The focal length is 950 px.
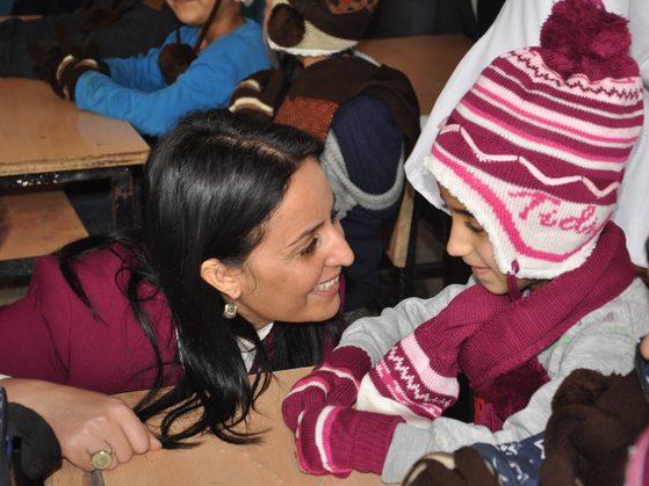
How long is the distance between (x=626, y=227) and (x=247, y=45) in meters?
1.62

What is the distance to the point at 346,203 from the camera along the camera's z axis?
2564mm

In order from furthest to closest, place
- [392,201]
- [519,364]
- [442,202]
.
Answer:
[392,201]
[442,202]
[519,364]

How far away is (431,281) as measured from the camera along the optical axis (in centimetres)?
387

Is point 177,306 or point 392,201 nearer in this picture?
point 177,306

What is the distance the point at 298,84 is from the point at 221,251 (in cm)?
106

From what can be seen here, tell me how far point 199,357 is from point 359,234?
998 mm

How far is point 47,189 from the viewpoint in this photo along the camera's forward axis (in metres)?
3.16

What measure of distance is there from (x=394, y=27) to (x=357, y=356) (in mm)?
3090

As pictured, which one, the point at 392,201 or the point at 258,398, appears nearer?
the point at 258,398

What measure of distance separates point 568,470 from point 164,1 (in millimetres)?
3153

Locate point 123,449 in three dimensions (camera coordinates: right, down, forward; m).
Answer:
(-0.30, 0.31, 1.42)

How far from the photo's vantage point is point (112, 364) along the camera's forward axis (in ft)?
5.76

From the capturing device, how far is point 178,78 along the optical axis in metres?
3.19

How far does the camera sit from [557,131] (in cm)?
152

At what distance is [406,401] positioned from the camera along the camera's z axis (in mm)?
1596

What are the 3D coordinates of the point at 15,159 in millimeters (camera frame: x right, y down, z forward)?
(-842, -228, 2588)

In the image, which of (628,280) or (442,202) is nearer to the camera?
(628,280)

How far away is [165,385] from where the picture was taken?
1702mm

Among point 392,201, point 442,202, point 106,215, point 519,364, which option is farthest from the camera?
point 106,215

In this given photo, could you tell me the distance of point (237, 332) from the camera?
1.83 m

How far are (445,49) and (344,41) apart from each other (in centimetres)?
119

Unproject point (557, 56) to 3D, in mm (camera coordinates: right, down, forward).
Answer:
(386, -309, 1562)
